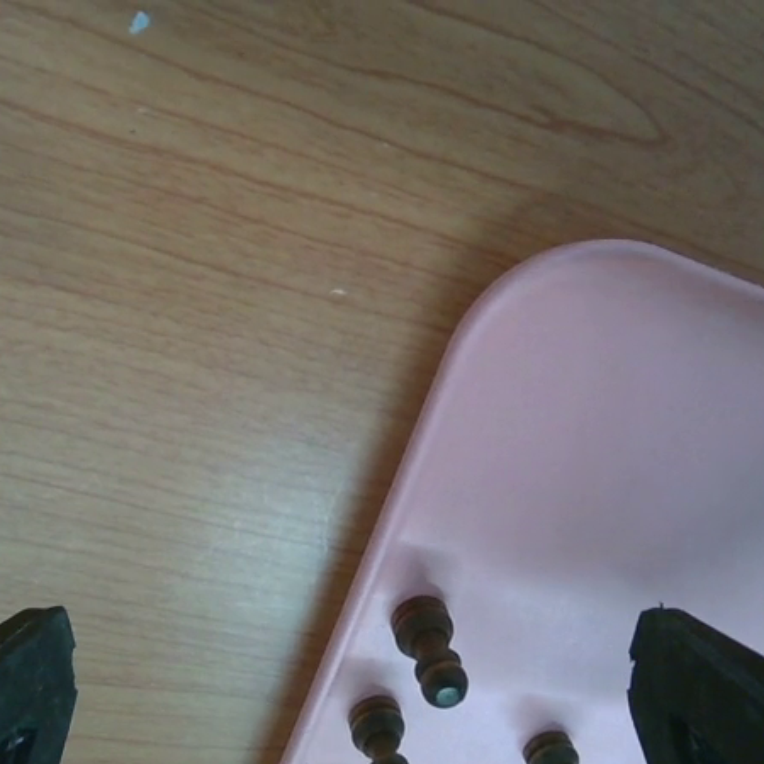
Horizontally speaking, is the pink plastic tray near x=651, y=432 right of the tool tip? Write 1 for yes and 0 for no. 1
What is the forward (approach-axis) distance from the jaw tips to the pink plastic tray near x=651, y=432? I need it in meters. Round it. 0.08 m forward.
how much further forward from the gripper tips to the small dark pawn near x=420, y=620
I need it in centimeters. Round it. 6 cm or so.
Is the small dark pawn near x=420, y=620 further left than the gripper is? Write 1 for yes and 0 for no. 0
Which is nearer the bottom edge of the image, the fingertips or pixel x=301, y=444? The fingertips are closer to the bottom edge than pixel x=301, y=444.
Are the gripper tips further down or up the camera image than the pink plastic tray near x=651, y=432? The gripper tips are further down in the camera image.
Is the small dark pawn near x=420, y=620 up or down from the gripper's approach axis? Move down.
